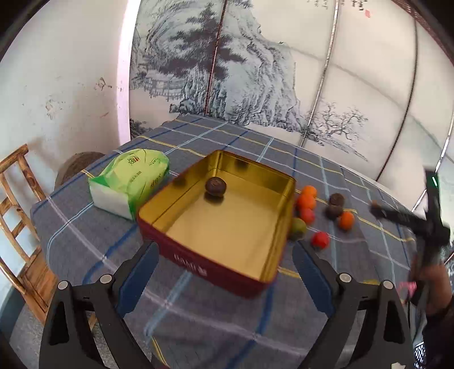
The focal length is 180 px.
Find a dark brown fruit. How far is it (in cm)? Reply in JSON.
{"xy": [215, 186], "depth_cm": 30.3}
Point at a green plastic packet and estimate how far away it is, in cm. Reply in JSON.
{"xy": [130, 178], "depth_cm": 22.3}
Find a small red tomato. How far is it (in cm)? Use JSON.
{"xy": [320, 240], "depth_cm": 24.1}
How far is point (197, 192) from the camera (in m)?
0.313
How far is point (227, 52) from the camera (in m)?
0.578
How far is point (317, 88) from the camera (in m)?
0.596
